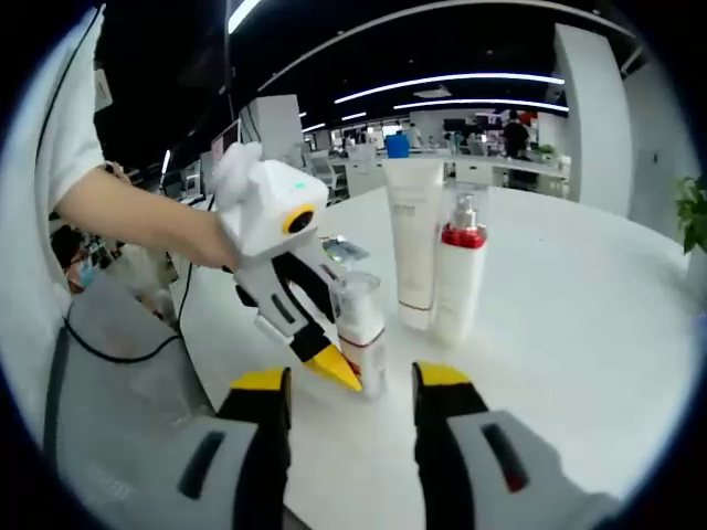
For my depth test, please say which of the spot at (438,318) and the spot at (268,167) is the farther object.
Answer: Of the spot at (438,318) and the spot at (268,167), the one sitting further away is the spot at (438,318).
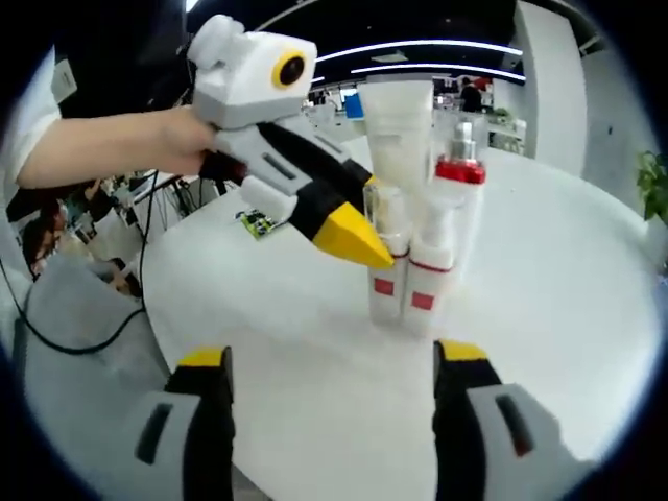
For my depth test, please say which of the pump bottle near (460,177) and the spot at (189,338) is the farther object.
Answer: Of the pump bottle near (460,177) and the spot at (189,338), the one sitting further away is the spot at (189,338).
